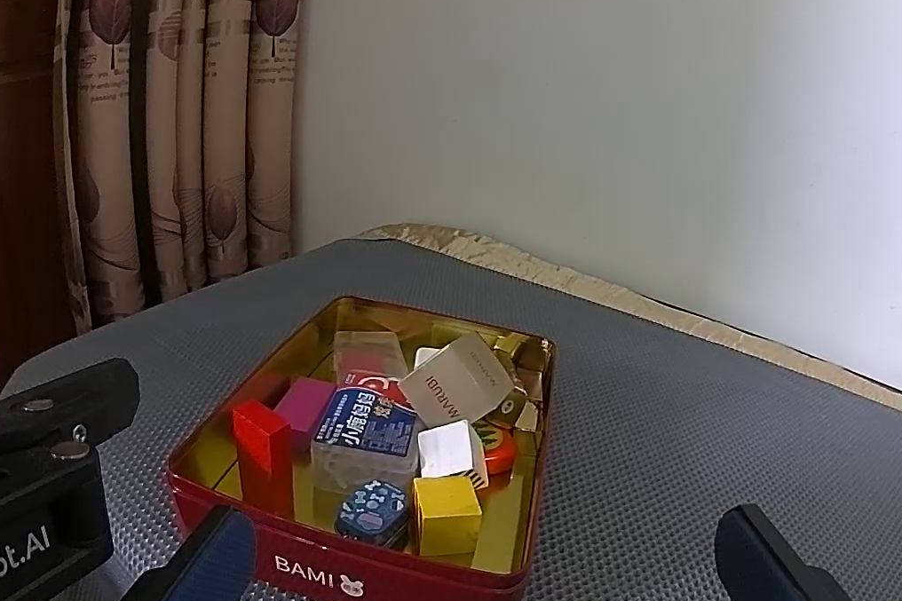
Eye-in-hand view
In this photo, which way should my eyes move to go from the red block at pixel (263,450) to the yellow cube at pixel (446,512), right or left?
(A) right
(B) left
A

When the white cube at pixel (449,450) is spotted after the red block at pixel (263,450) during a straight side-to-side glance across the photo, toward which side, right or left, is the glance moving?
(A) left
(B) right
B

